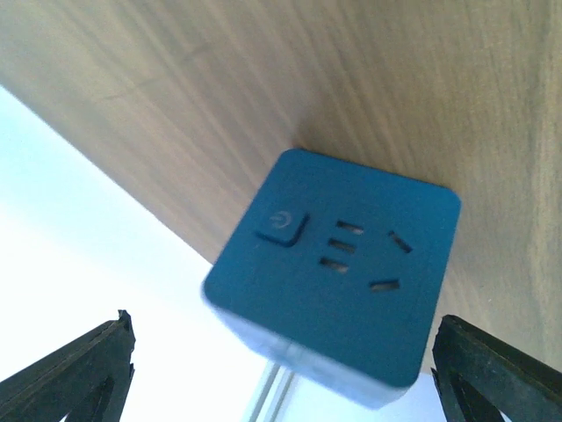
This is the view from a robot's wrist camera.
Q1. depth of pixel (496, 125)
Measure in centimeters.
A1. 8.1 centimetres

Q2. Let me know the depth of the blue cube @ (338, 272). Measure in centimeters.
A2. 9.0 centimetres

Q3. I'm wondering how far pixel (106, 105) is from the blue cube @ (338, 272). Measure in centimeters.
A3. 13.1 centimetres

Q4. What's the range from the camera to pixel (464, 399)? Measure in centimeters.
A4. 8.1 centimetres

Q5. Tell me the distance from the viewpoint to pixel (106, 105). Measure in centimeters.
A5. 15.5 centimetres

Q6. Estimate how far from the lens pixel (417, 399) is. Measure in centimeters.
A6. 32.0 centimetres

